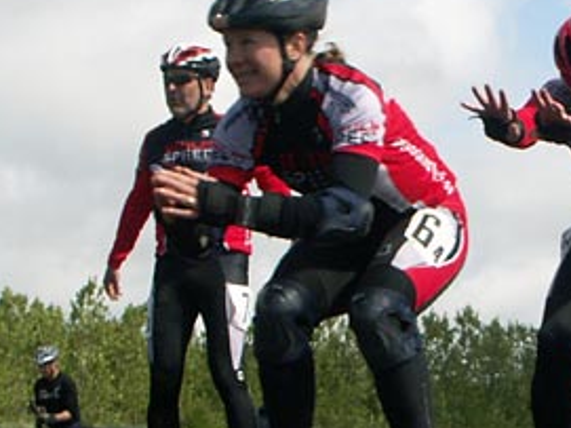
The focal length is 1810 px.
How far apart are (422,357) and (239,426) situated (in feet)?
11.6

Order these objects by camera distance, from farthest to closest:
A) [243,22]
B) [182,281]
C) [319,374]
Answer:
[319,374]
[182,281]
[243,22]

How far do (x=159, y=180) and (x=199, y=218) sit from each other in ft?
0.66

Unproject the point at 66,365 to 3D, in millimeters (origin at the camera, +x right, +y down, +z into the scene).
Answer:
(-7591, 5262, 62402)

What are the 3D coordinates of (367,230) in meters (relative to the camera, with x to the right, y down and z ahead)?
(0.32, 0.07, 7.04)

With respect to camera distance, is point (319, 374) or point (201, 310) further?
point (319, 374)

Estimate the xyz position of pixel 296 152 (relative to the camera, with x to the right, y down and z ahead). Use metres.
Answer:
(0.04, -0.24, 7.20)

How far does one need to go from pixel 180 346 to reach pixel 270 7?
12.7 ft

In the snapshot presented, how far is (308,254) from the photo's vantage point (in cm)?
737

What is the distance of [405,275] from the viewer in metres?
7.20

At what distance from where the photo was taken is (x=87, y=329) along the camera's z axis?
209ft

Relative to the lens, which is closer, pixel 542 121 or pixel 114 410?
pixel 542 121

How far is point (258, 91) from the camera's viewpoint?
7.05 m

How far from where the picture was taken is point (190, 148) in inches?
419

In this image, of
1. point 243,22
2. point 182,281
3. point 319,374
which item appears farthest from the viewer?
point 319,374

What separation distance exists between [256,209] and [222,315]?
13.7ft

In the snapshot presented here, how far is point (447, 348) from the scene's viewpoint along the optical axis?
197 ft

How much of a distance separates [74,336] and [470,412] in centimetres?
1447

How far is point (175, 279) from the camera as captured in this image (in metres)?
10.6

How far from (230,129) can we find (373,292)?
2.89 feet

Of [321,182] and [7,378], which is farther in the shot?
[7,378]

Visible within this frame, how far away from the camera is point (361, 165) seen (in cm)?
679

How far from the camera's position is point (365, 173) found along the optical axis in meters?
6.79
